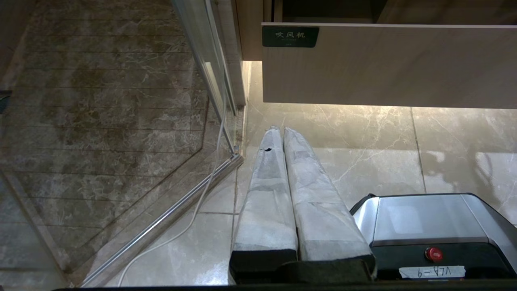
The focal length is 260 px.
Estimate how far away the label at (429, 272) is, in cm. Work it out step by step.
True size ≈ 12.1 cm
Endpoints: (400, 273), (465, 271)
Size in pixels = √((465 - 400)² + (273 - 271)²) = 65 px
Distance from the camera = focal length · true size / size in pixels = 260 · 12.1 / 65 = 48.4 cm
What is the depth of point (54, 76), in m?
0.939
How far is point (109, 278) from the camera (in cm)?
70.1
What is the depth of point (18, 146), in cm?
83.8
